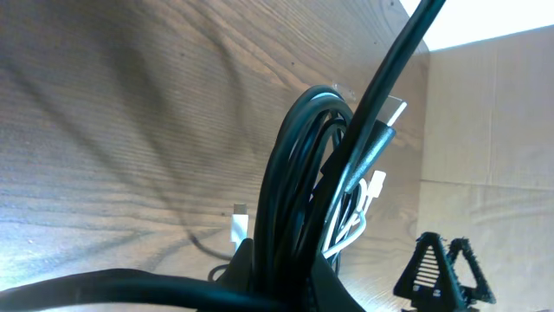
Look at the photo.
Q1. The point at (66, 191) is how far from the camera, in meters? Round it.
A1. 0.20

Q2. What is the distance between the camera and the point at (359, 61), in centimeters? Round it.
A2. 53

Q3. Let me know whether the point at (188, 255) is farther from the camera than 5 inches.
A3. Yes

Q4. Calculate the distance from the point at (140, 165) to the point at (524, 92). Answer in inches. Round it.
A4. 35

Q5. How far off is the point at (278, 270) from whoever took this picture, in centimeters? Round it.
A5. 7

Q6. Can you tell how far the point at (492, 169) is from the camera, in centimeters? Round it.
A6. 73

